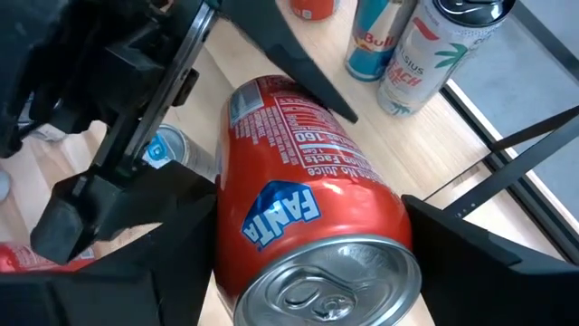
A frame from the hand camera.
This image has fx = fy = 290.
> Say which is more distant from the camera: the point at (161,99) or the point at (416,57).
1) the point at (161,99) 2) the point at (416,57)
2) the point at (416,57)
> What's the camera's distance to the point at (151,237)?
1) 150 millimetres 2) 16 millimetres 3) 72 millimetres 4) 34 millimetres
3) 72 millimetres
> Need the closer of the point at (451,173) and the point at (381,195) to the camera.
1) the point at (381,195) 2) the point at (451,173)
1) the point at (381,195)
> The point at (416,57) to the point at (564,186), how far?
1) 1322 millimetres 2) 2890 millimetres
1) 1322 millimetres
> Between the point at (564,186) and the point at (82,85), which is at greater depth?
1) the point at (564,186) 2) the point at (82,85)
1) the point at (564,186)
